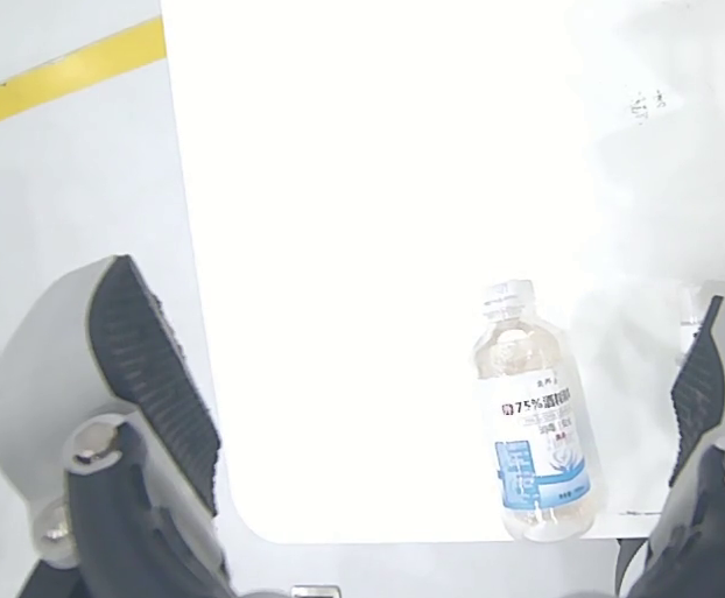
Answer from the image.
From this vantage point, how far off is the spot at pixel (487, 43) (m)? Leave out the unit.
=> 0.415
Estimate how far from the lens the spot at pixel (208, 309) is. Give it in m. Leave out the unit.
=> 0.542
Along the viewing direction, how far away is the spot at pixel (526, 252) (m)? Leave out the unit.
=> 0.415
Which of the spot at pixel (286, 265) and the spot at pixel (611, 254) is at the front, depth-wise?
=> spot at pixel (611, 254)
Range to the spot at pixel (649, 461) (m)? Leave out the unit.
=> 0.388
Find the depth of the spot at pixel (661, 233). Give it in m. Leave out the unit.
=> 0.374
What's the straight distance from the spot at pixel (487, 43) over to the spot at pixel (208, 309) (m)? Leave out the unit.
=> 0.342
